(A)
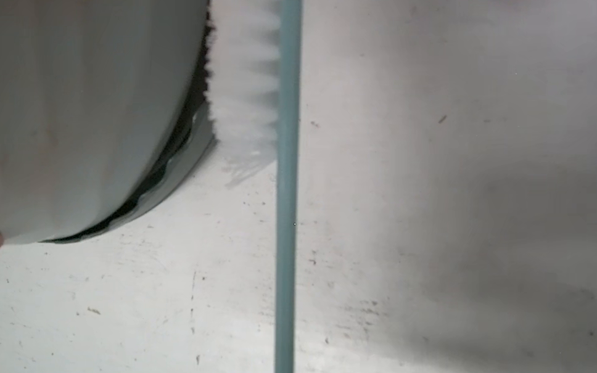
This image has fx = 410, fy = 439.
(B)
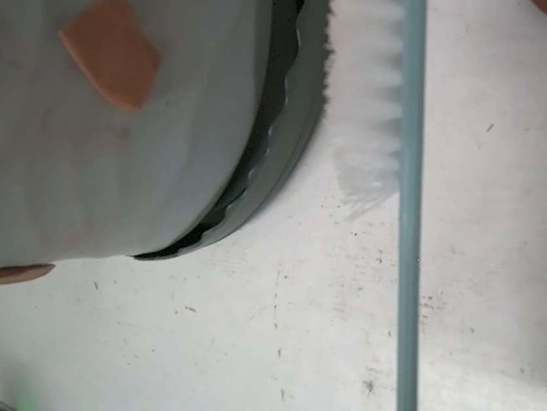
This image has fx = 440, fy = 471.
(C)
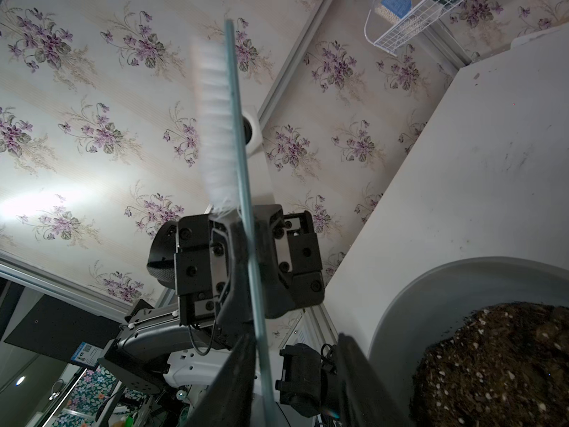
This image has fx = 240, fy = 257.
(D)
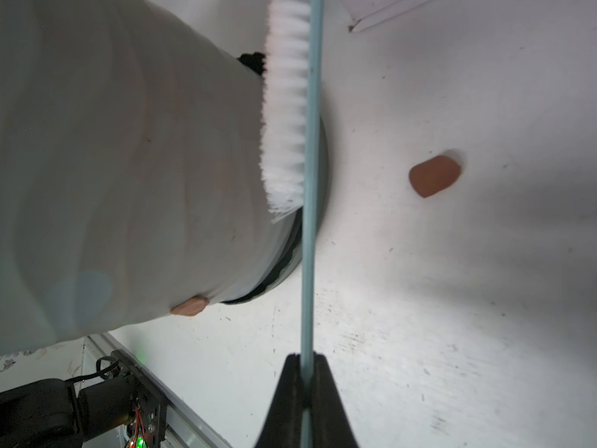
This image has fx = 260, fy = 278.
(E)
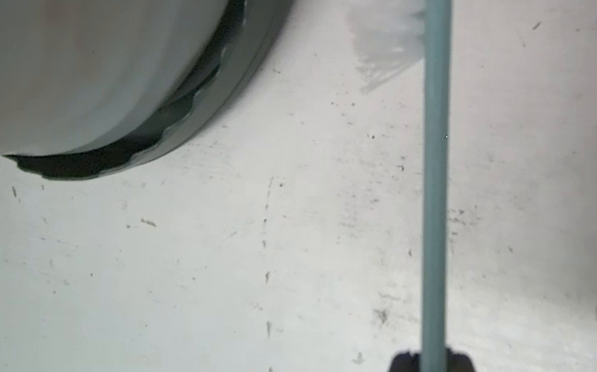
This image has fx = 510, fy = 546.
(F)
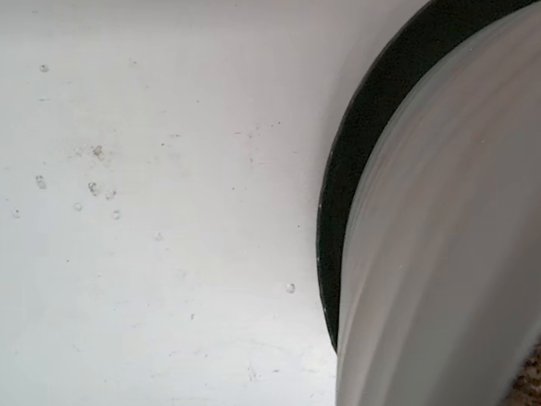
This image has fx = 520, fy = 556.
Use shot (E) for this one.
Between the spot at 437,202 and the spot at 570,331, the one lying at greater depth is the spot at 570,331.
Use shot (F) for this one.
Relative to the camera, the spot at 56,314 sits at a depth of two hundred fifty-five millimetres.
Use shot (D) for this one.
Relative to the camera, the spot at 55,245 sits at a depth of ninety-two millimetres.
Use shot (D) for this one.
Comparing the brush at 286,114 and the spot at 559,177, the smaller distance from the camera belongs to the brush at 286,114.
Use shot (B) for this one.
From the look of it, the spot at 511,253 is one hundred thirty-four millimetres from the camera.
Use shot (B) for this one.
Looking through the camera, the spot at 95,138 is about one hundred fifty-four millimetres away.
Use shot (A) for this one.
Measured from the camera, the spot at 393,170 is one hundred forty-three millimetres away.
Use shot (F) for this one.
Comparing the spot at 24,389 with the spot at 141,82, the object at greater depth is the spot at 24,389.
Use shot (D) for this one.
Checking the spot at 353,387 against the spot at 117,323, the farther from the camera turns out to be the spot at 353,387.
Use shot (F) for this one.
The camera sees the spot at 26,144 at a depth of two hundred thirty-nine millimetres.
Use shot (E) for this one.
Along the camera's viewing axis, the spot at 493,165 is one hundred fifty-eight millimetres out.
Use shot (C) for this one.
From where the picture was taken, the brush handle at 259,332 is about ninety-eight millimetres away.
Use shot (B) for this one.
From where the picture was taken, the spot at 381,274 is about one hundred seventy-one millimetres away.
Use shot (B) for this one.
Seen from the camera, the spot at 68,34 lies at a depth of one hundred thirty-nine millimetres.
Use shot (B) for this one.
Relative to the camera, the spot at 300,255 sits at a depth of two hundred one millimetres.
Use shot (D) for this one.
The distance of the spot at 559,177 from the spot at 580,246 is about thirty-one millimetres.
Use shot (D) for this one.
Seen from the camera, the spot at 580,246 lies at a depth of one hundred seventeen millimetres.
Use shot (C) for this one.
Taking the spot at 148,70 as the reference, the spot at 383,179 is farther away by one hundred forty-eight millimetres.
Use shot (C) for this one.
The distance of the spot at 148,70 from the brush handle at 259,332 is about six hundred sixty millimetres.
